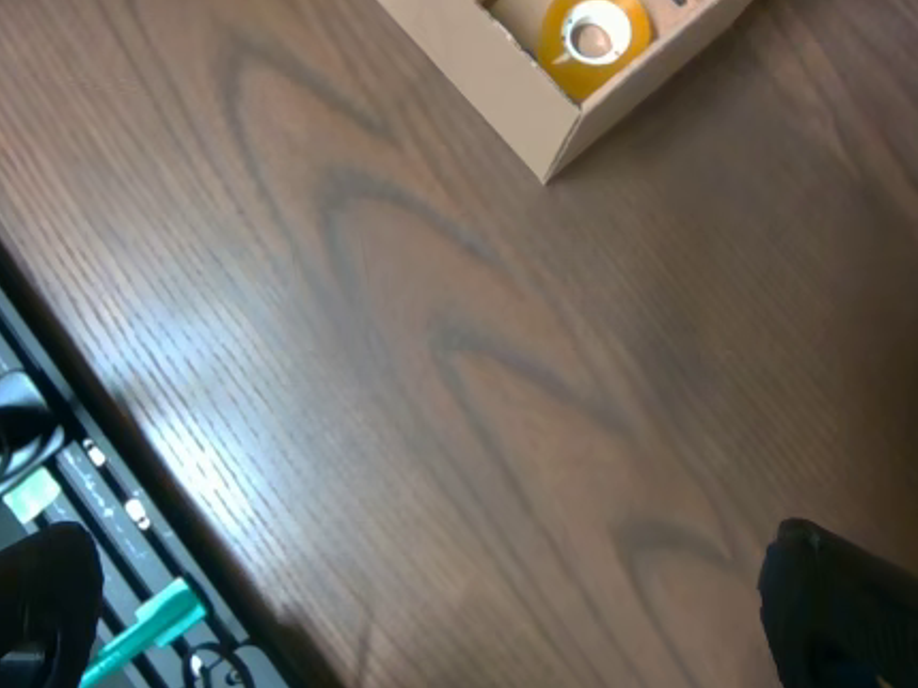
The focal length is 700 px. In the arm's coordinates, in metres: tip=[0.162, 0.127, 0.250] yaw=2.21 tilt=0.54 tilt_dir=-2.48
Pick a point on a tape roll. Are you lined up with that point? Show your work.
Tape roll: pixel (594, 26)
Where the gripper would land: (428, 445)
Offset right in the picture ≈ 0.084 m
Offset up in the picture ≈ 0.215 m
Picture right, in the arm's axes = (cos(yaw), sin(yaw)) = (cos(2.21), sin(2.21)) = (-0.597, 0.803)
Picture up, in the arm's axes = (-sin(yaw), cos(yaw)) = (-0.803, -0.597)
Move = offset right × picture right + offset up × picture up = 0.084 × (-0.597, 0.803) + 0.215 × (-0.803, -0.597) = (-0.223, -0.061) m
Goal = tip + move = (0.162, 0.127) + (-0.223, -0.061) = (-0.061, 0.066) m
Distance to move = √((-0.223)² + (-0.061)²) = 0.231 m
Lined up (within 0.02 m)? 0.231 ≥ 0.02, so no
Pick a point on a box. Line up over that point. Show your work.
Box: pixel (477, 39)
Where the gripper would land: (428, 445)
Offset right in the picture ≈ 0.019 m
Offset up in the picture ≈ 0.175 m
Picture right, in the arm's axes = (cos(yaw), sin(yaw)) = (cos(2.21), sin(2.21)) = (-0.597, 0.803)
Picture up, in the arm's axes = (-sin(yaw), cos(yaw)) = (-0.803, -0.597)
Move = offset right × picture right + offset up × picture up = 0.019 × (-0.597, 0.803) + 0.175 × (-0.803, -0.597) = (-0.152, -0.089) m
Goal = tip + move = (0.162, 0.127) + (-0.152, -0.089) = (0.010, 0.038) m
Distance to move = √((-0.152)² + (-0.089)²) = 0.176 m
Already lined up (within 0.02 m)? 0.176 ≥ 0.02, so no
